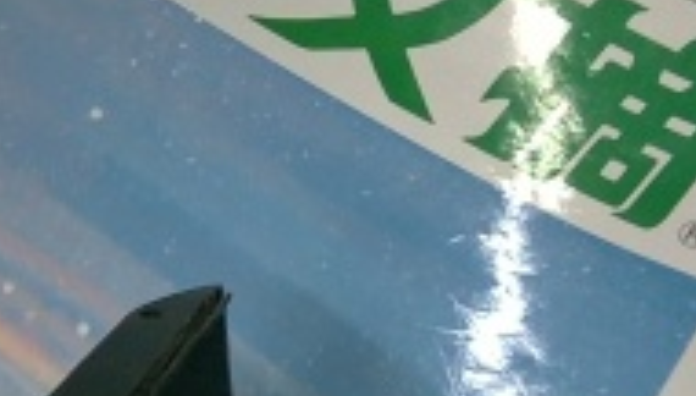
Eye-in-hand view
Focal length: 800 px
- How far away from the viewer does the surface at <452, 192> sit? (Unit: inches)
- About 4.0 in
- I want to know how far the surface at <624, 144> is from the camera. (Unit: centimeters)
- About 9.9 cm
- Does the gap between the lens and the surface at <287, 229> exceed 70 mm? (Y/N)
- Y
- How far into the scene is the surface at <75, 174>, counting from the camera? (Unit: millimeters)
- About 134 mm
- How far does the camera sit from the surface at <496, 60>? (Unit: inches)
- About 4.9 in
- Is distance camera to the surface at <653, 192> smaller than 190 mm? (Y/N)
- Y
